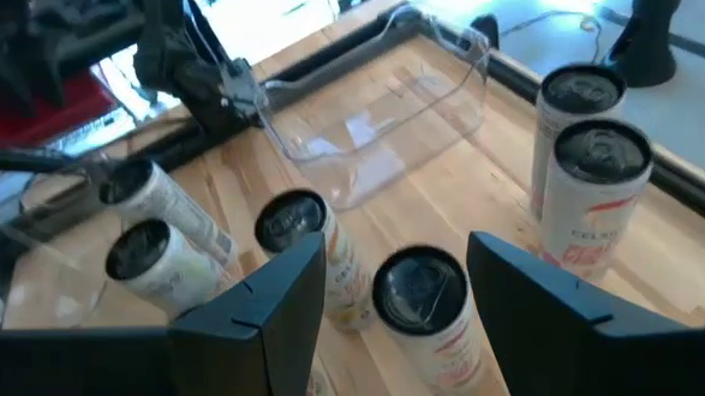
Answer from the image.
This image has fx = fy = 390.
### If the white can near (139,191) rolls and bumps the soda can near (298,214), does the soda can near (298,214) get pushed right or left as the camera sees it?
right

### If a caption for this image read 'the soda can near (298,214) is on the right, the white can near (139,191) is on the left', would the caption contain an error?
no

